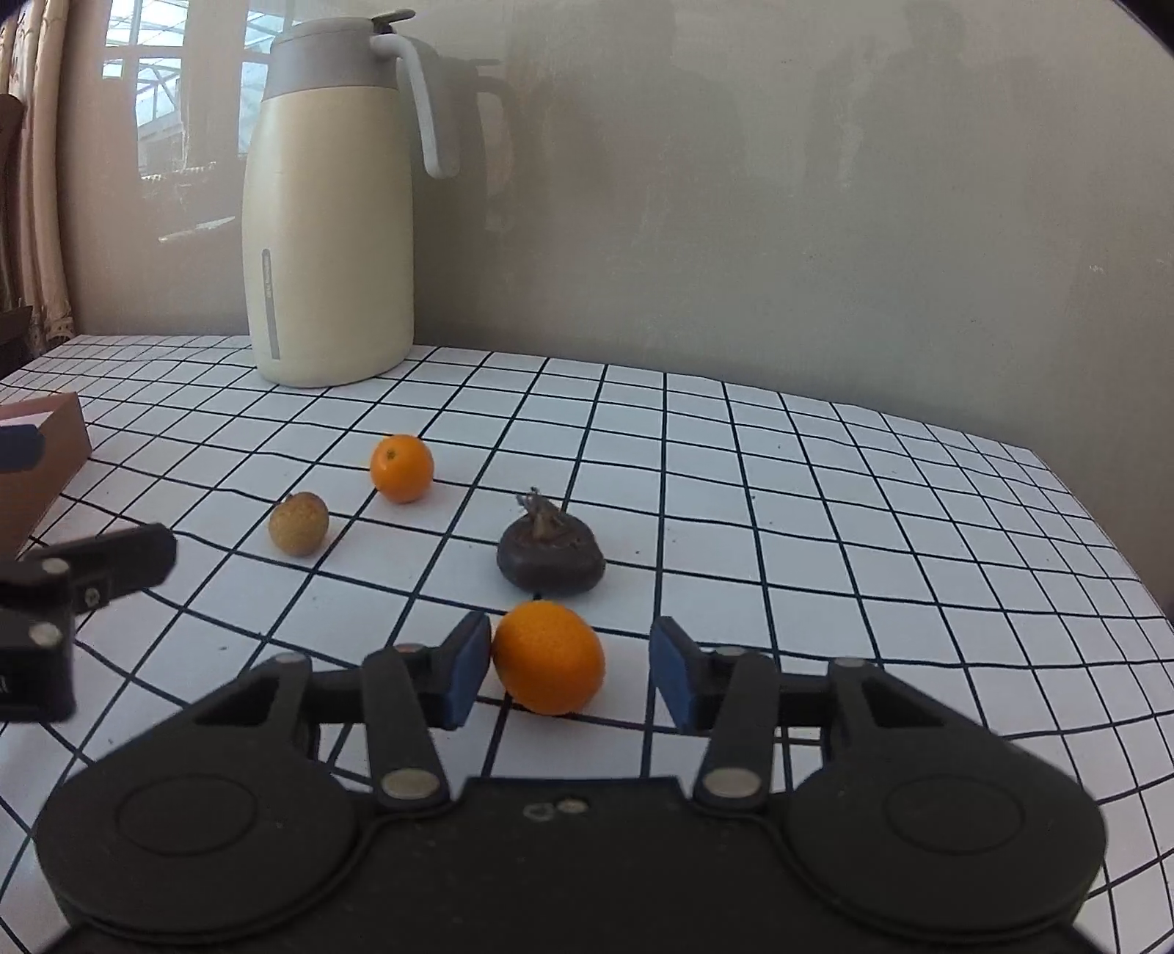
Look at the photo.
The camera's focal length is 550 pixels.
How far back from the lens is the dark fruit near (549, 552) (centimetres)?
About 20.6 cm
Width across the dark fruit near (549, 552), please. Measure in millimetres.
About 41 mm
